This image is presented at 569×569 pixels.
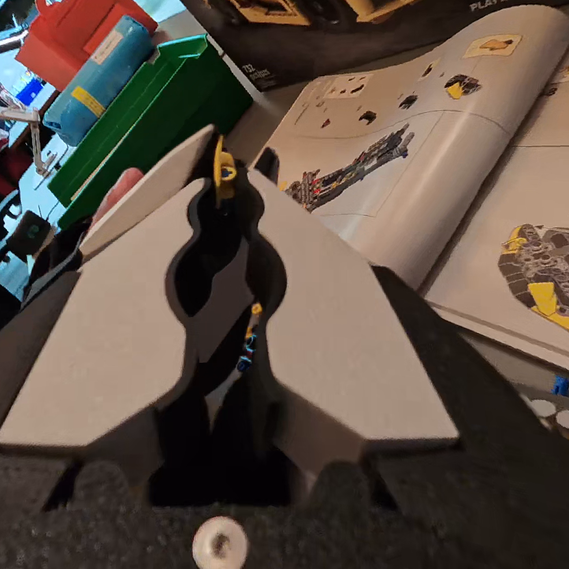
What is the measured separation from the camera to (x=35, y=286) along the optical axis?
195 mm

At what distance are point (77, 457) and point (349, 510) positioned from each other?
0.116ft

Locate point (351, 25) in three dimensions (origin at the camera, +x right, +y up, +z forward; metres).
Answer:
(0.059, 0.233, 0.400)

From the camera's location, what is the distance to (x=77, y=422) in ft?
0.22

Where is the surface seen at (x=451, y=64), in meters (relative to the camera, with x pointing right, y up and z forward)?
(0.107, 0.145, 0.302)

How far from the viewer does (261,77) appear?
1.740ft

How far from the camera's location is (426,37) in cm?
37.8

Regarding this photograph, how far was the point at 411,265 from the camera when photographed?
0.850ft

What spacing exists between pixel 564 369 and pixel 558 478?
0.531 feet

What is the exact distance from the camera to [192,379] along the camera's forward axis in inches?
2.95

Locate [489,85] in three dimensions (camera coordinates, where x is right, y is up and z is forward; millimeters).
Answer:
(116, 116, 270)

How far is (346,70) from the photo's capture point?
1.492 feet

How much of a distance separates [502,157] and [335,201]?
0.346 ft

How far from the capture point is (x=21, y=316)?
0.08 m

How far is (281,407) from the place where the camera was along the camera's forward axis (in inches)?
2.87
